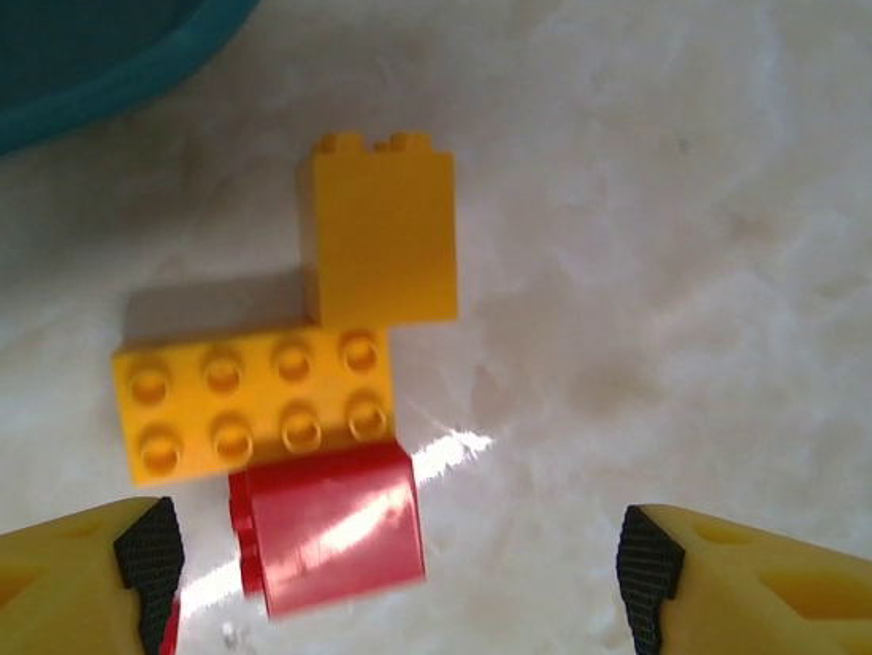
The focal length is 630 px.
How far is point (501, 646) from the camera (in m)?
0.198
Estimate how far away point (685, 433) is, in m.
0.205
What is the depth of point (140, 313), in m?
0.156
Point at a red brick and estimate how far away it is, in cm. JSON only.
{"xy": [330, 530], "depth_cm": 14.3}
